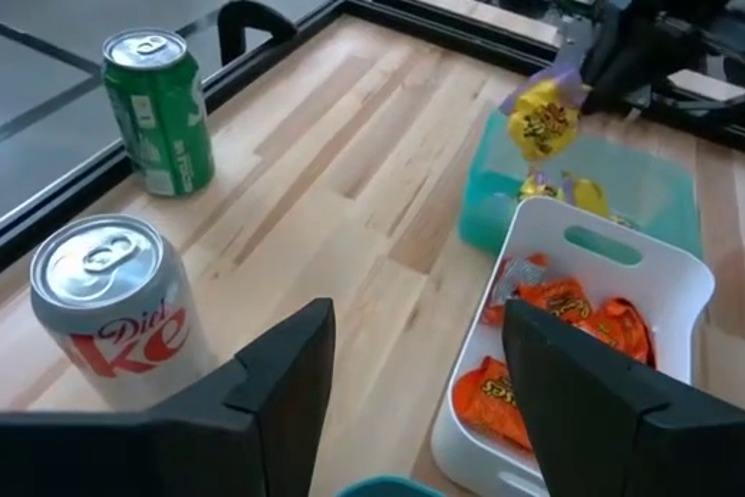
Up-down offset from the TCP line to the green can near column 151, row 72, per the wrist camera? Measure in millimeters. 57mm up.
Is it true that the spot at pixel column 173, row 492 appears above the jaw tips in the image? Nope.
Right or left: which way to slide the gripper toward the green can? Left.
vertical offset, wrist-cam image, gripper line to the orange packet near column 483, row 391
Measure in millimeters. 136mm down.
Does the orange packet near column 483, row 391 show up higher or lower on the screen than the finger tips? Lower.
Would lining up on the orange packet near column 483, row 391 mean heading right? Yep.
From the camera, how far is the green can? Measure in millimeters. Approximately 309mm.
